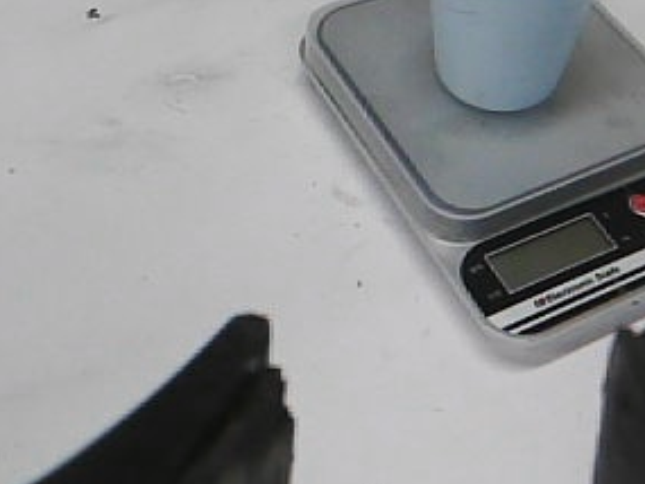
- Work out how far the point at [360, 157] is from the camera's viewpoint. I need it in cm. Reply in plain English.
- The distance between the lens and the point at [360, 157] is 51.3 cm.
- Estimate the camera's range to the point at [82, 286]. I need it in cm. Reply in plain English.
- Seen from the camera, the point at [82, 286] lies at a depth of 47.1 cm.
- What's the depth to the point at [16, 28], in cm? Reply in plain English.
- The estimated depth of the point at [16, 28] from the camera is 57.0 cm.
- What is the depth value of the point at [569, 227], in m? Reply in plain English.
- Relative to the camera, the point at [569, 227] sits at a depth of 0.458 m.
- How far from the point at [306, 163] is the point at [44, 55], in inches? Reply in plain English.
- From the point at [44, 55] to the point at [306, 163] it is 5.7 in.
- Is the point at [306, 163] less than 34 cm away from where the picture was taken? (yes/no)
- No.
